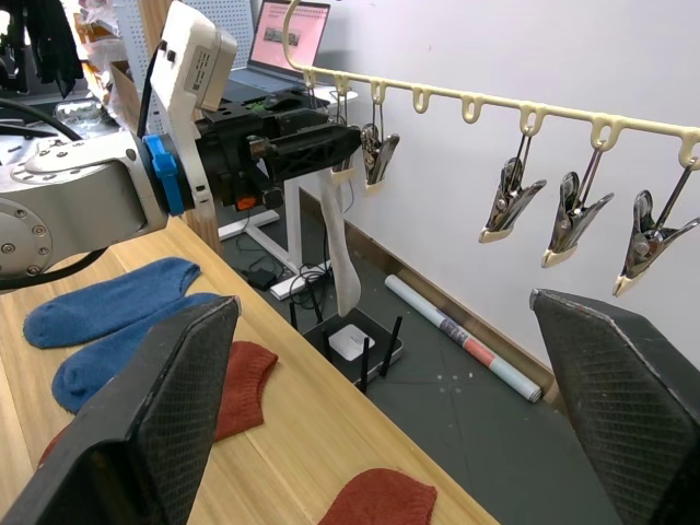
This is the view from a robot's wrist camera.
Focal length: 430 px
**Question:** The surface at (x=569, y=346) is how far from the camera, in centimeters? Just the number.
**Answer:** 8.8

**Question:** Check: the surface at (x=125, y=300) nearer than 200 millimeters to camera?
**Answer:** no

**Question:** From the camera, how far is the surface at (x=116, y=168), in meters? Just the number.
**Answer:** 0.225

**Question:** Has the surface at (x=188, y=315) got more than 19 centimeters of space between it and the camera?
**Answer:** no

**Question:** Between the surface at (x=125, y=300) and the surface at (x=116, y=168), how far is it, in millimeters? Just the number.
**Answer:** 299

